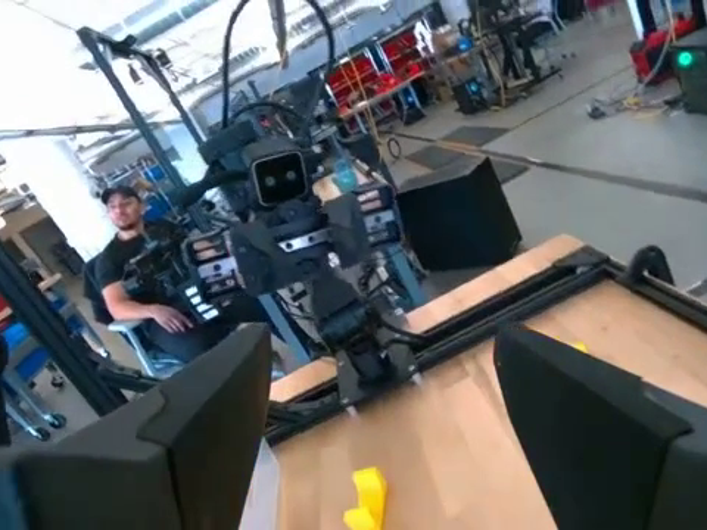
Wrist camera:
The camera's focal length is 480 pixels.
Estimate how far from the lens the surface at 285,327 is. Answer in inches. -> I'd estimate 81.1 in.
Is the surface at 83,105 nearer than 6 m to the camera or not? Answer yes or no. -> Yes.
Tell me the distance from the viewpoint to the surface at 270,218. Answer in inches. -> Its depth is about 16.3 in.
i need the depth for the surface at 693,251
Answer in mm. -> It's 2031 mm away.
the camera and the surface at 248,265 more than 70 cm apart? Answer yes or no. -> No.
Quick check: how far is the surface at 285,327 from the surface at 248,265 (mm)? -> My estimate is 1693 mm.
